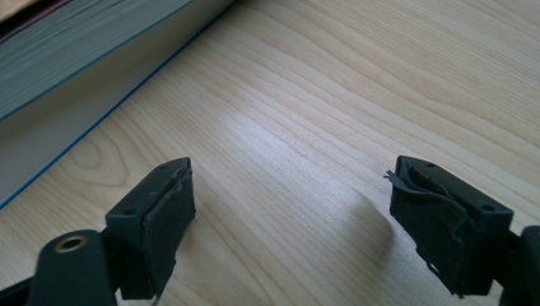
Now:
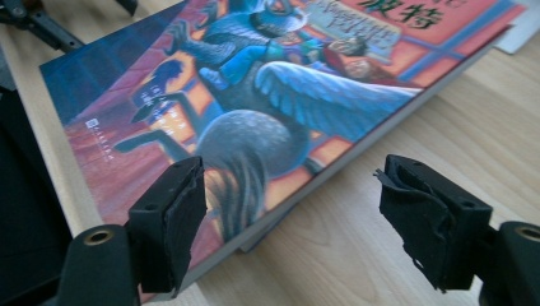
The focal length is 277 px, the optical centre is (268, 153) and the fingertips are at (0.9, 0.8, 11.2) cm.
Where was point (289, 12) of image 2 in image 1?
out of view
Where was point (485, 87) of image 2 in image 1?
out of view
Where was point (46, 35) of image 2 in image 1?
out of view
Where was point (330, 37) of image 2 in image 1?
out of view
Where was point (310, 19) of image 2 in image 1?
out of view
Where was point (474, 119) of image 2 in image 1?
[329, 10]
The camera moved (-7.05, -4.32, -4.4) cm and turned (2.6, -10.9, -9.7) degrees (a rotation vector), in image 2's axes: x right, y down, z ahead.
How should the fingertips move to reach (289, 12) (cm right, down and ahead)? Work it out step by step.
Match in image 1: out of view, so can't triangulate
Estimated depth ≈ 19.0 cm
Right of the camera = (x - centre x) * depth / focal length = (289 - 268) * 19.0 / 277 = 1.4 cm
Down from the camera = (y - centre y) * depth / focal length = (12 - 153) * 19.0 / 277 = -9.7 cm
Offset = (right, down, depth) - fingertips = (1.4, -9.7, 19.0) - (0.9, 0.8, 11.2) = (0.5, -10.5, 7.8) cm
Between the fingers? no
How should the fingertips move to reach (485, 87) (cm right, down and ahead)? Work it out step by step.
Match in image 1: out of view, so can't triangulate
Estimated depth ≈ 21.6 cm
Right of the camera ≈ 17.1 cm
Down from the camera ≈ -5.2 cm
Offset = (right, down, depth) - fingertips = (17.1, -5.2, 21.6) - (0.9, 0.8, 11.2) = (16.2, -6.0, 10.4) cm
Between the fingers? no
